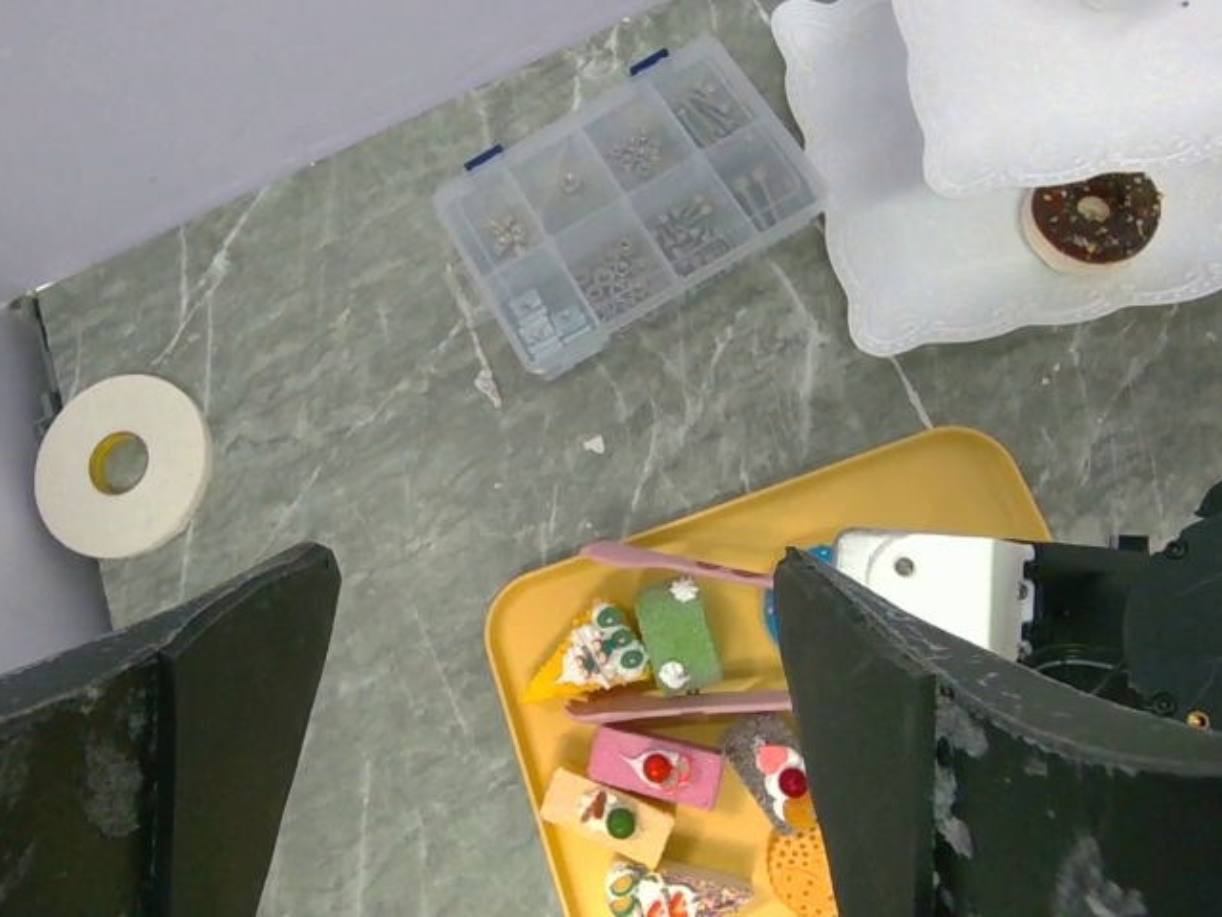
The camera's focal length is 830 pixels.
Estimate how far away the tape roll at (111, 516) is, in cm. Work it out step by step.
Physical size: about 12.2 cm
Edges: (93, 557), (153, 376)
Size in pixels = sqrt((153 - 93)^2 + (557 - 376)^2) = 191 px
Depth = focal length * physical size / size in pixels = 830 * 12.2 / 191 = 53.0 cm
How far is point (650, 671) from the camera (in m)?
0.429
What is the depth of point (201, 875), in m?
0.098
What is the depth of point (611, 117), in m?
0.500
